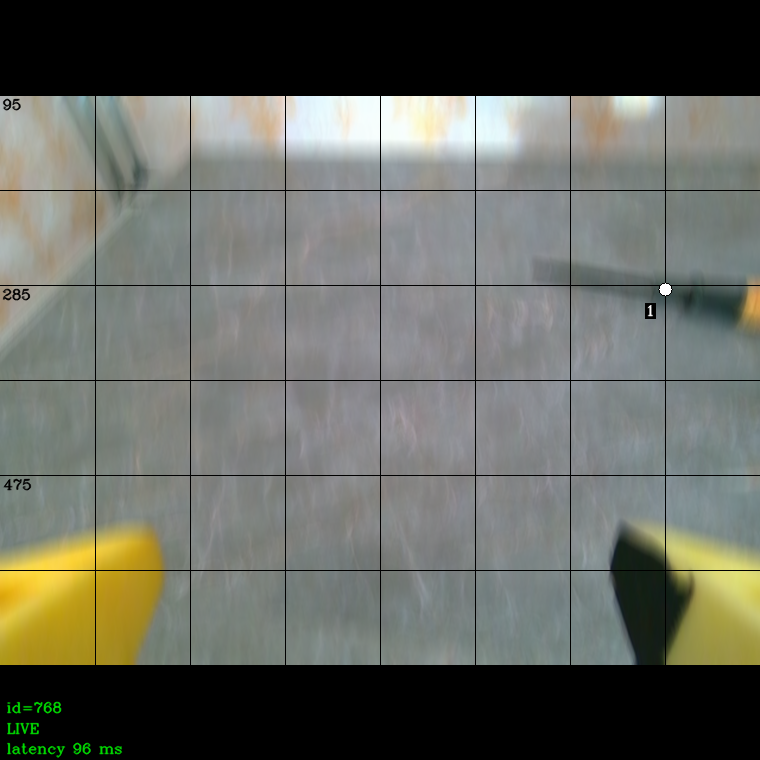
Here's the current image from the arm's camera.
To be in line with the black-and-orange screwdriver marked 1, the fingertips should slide 15.6 centimeters to the right.
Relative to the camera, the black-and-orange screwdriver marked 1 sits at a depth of 25.4 centimeters.
